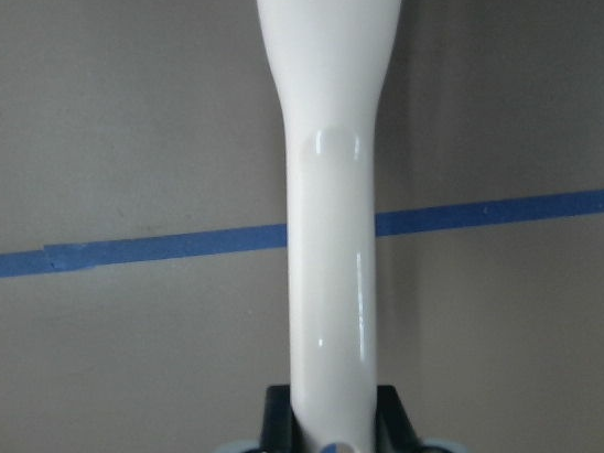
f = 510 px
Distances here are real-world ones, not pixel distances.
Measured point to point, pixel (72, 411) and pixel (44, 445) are 2.4 centimetres apart.
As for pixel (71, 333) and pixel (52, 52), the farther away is pixel (71, 333).
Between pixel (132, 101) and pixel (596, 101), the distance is 17.1 centimetres.
